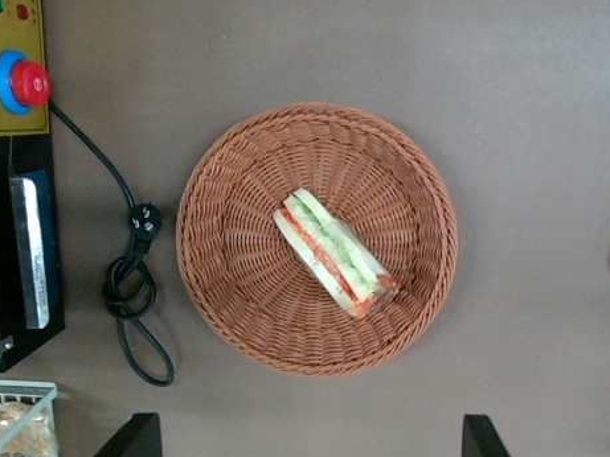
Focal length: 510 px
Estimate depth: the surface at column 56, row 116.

approximately 59.0 cm

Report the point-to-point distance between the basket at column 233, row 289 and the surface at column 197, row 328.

approximately 7.9 cm

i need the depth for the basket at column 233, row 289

approximately 59.3 cm

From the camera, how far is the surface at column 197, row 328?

approximately 62.9 cm

